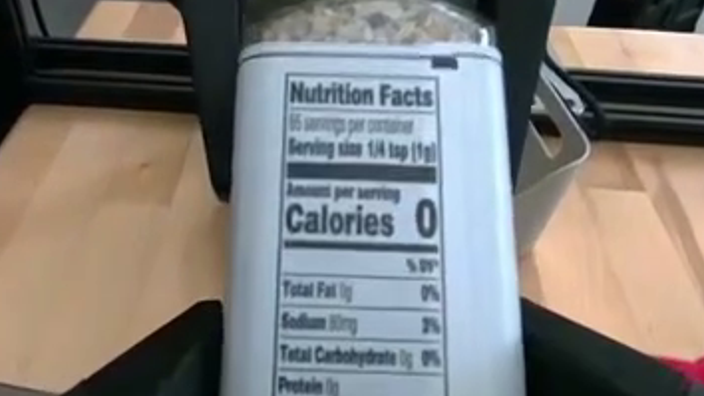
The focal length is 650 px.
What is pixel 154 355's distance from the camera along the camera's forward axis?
0.266 ft

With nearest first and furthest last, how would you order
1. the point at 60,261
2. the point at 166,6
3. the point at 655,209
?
the point at 60,261, the point at 655,209, the point at 166,6

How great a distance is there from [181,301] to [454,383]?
1.017 ft

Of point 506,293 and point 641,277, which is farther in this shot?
point 641,277

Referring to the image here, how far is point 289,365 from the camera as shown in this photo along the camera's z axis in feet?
0.278

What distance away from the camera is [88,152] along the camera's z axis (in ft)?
1.547

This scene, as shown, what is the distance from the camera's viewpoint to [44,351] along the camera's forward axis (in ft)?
1.097

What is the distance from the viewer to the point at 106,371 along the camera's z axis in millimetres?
76

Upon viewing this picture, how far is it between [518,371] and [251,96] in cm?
5.5

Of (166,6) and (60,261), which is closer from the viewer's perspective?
(60,261)

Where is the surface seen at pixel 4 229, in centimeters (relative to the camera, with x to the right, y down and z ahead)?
(-22.8, 2.1, 40.1)

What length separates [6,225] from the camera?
1.322ft

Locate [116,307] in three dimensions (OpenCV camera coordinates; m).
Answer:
(-0.138, 0.064, 0.363)

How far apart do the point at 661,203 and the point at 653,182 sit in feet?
0.091

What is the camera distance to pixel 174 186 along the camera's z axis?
450 mm

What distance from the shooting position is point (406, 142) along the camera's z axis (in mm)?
97

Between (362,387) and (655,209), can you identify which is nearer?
(362,387)

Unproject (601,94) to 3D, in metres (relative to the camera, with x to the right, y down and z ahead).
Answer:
(0.216, -0.090, 0.589)

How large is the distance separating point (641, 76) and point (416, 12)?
561mm

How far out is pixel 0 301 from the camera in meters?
0.356

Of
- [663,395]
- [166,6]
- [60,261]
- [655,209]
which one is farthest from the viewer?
[166,6]

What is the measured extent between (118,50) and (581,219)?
1.304 feet

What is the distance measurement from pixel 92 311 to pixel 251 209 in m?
0.305
